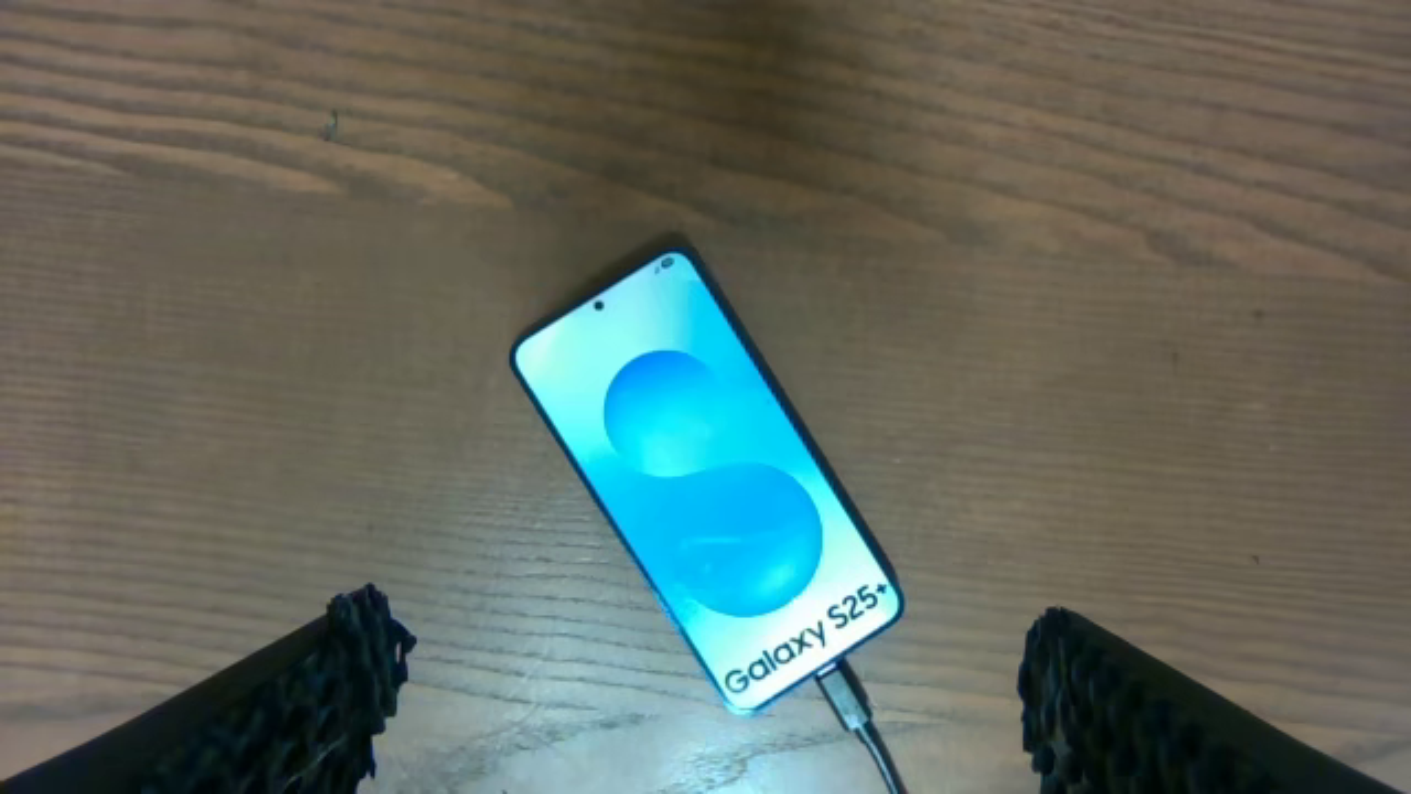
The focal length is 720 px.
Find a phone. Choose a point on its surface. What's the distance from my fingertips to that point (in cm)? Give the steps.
Where the fingertips would meet: at (704, 651), depth ≈ 9.5 cm
Phone: at (658, 398), depth ≈ 25.1 cm
Forward = object depth - fingertip depth = 25.1 - 9.5 = 15.6 cm
Right of the fingertips ≈ -1.8 cm
Down from the fingertips ≈ -3.4 cm
Straight-line distance = √(forward² + right² + down²) = √(15.6² + (-1.8)² + (-3.4)²) = 16.1 cm
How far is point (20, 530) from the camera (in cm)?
24.5
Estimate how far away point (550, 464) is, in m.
0.257
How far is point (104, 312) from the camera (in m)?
0.247
